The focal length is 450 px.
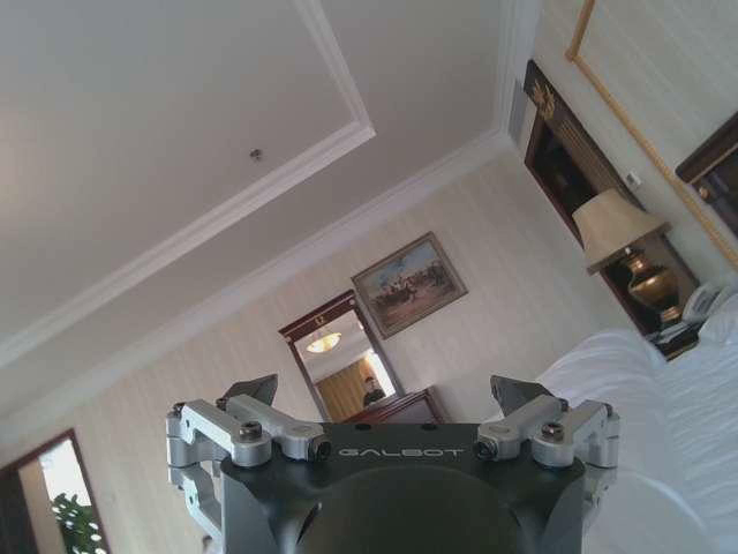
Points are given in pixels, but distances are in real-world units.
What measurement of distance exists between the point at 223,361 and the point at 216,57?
2.78 meters

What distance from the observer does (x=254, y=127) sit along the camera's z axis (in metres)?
2.62

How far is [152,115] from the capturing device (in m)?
2.20

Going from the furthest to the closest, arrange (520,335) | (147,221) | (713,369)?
(520,335), (147,221), (713,369)

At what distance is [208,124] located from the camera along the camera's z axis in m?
2.43

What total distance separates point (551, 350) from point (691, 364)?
2.12 metres

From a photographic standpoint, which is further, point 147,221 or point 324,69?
point 147,221

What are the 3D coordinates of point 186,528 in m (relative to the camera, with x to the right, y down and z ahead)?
(-1.559, 2.168, 3.913)

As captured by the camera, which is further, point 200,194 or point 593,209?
point 200,194

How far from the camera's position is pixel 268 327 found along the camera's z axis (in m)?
4.08

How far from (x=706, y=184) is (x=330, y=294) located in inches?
111.27

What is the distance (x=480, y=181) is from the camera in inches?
152.28

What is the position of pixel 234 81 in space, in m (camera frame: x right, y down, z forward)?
(-0.652, -0.997, 2.258)

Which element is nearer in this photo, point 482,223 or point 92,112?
point 92,112

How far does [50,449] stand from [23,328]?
1.76 m

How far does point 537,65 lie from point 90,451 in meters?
4.93

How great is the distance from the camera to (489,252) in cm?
374.7

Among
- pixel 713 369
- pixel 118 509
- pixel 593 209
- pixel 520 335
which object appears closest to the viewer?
pixel 713 369

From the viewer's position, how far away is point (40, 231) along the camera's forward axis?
253.0 centimetres

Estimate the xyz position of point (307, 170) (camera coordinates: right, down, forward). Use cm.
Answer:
(-39.3, -75.3, 310.2)

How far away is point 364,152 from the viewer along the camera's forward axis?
10.672 ft

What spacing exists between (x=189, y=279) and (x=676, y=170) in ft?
10.86

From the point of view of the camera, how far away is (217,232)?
3.19 meters
